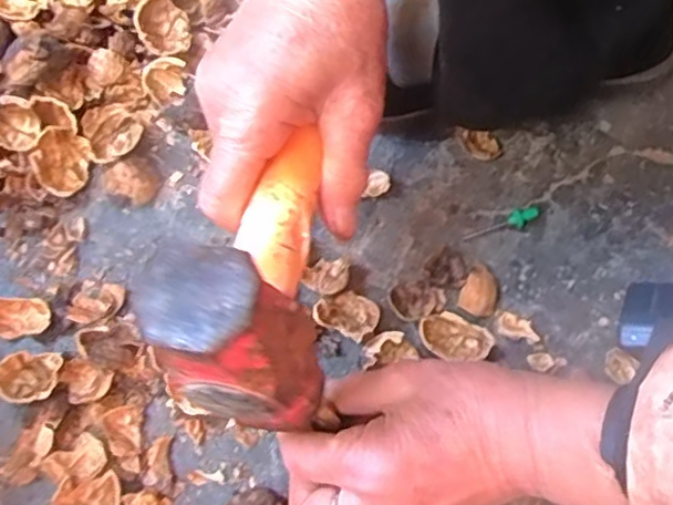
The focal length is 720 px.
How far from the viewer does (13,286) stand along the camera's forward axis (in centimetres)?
36.6

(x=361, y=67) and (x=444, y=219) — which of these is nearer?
(x=361, y=67)

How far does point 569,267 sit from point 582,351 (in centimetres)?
4.4

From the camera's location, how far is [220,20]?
1.359 ft

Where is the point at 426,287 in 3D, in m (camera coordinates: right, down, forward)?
(0.045, 0.017, 0.353)

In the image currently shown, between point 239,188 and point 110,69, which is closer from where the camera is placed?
point 239,188

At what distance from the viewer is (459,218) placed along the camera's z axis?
37.2cm

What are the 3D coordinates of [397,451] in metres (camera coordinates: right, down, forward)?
(0.022, 0.072, 0.259)

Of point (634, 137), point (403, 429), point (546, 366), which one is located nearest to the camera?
point (403, 429)

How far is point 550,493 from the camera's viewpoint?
266 mm

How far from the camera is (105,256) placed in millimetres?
368

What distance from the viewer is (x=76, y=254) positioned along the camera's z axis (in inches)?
14.51

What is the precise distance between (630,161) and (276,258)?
0.742 feet

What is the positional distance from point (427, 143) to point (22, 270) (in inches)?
8.70

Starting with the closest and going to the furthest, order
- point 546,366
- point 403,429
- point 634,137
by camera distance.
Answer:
point 403,429
point 546,366
point 634,137

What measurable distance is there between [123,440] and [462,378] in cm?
15.9

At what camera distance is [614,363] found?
1.113ft

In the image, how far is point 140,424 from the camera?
0.33 m

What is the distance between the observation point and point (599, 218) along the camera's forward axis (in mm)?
371

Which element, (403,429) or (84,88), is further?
(84,88)

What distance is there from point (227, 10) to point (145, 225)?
0.14m

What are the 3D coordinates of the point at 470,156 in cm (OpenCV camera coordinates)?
(7.3, -5.2, 38.3)

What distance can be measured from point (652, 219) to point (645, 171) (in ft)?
0.10
